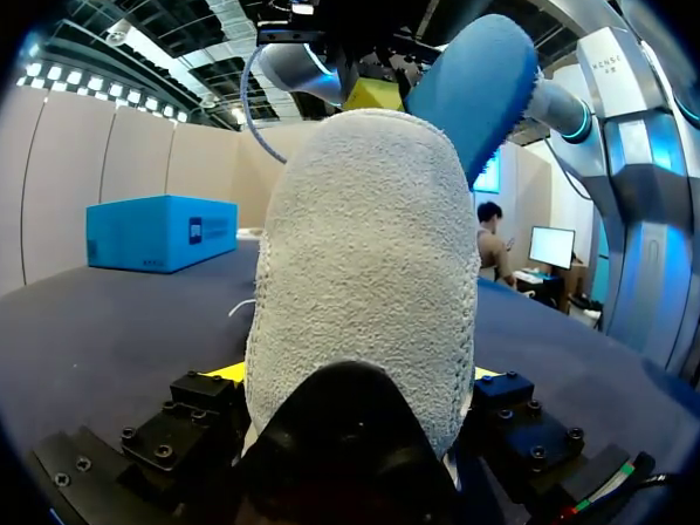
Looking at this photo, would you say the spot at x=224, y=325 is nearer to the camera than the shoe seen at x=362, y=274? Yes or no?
No.
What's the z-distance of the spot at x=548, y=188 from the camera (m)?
Along the camera's viewing axis, the spot at x=548, y=188 is 2.16 meters out.
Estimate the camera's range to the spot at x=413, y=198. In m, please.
Judging by eye, the spot at x=413, y=198 is 0.06 meters from the camera.
